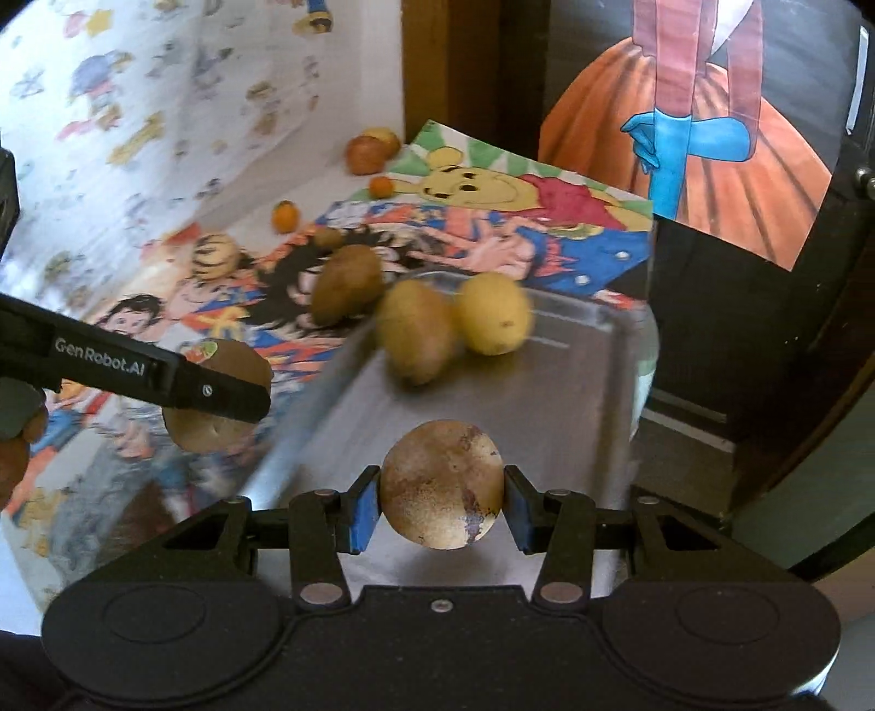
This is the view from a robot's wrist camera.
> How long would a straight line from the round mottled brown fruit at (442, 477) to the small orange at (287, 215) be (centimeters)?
Best guess: 40.7 cm.
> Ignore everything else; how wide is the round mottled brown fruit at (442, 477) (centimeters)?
Just about 3.9 cm.
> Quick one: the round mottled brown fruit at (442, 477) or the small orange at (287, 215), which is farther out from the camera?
The small orange, it's more distant.
